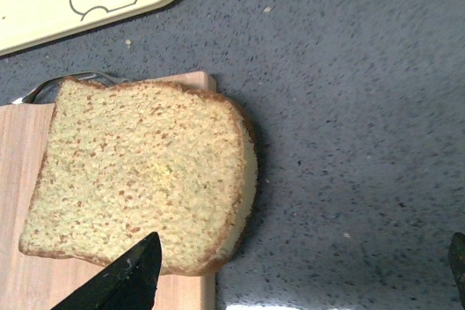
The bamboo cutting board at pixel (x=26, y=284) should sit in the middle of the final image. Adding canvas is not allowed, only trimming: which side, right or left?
right
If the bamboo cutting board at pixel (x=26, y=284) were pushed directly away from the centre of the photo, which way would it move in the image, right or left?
left
